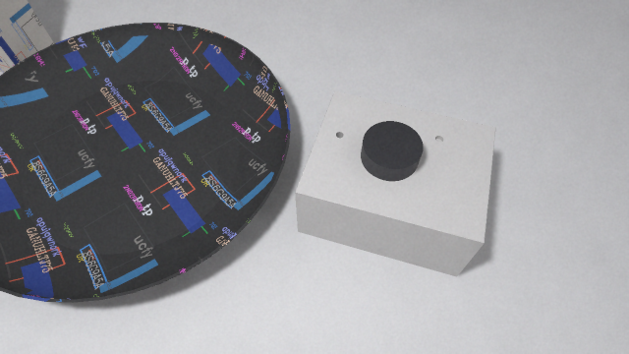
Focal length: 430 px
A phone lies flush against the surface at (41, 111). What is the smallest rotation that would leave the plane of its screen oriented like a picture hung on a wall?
63 degrees
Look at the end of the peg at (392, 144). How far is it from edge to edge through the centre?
4 cm
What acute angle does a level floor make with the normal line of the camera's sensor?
57 degrees
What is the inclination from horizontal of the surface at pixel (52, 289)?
41 degrees
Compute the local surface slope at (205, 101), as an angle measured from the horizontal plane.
0 degrees
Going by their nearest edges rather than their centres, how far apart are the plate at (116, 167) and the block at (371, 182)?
2 cm
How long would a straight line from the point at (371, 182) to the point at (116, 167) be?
21 cm
